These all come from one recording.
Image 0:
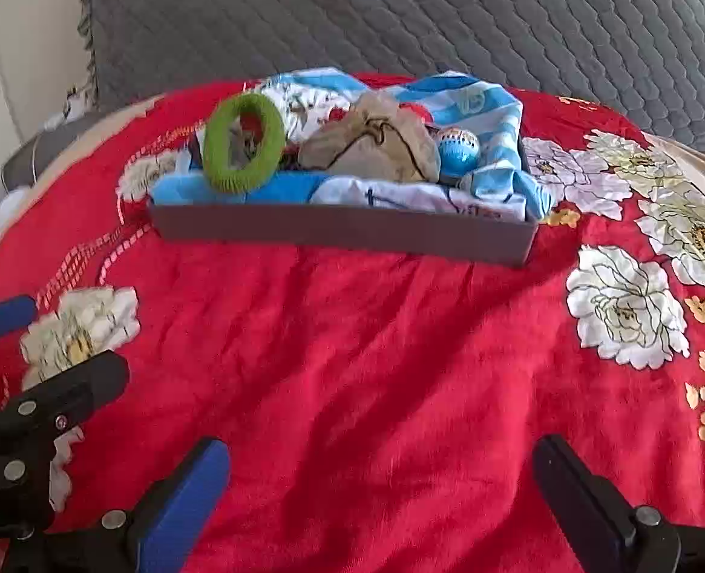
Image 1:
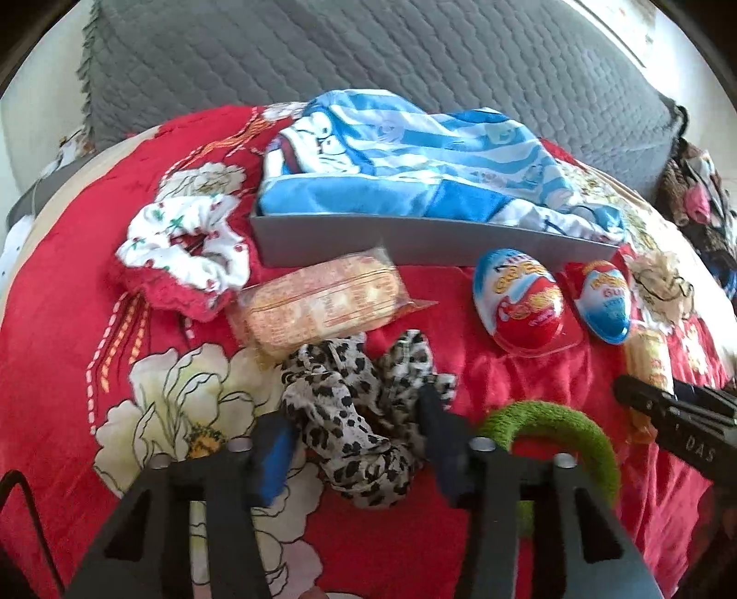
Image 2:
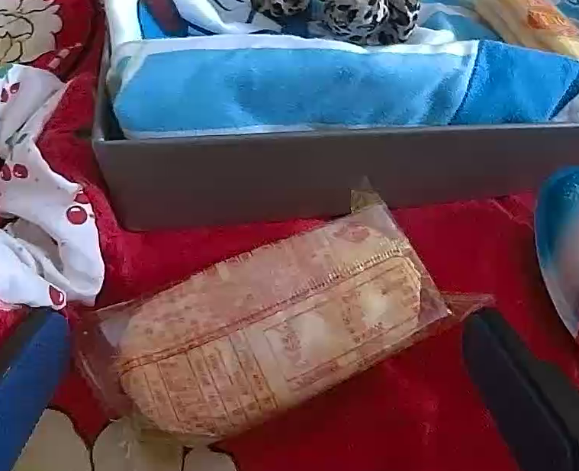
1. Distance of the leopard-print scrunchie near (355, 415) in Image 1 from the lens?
9.6cm
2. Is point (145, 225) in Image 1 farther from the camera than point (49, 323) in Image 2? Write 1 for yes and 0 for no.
1
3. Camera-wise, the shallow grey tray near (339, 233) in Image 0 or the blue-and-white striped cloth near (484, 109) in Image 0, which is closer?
The shallow grey tray
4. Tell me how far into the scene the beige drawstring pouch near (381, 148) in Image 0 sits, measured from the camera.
23.3cm
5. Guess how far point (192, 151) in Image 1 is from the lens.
23.2cm
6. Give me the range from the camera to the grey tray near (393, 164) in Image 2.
13.5cm
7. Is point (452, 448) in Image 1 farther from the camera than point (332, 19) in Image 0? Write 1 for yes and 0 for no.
0
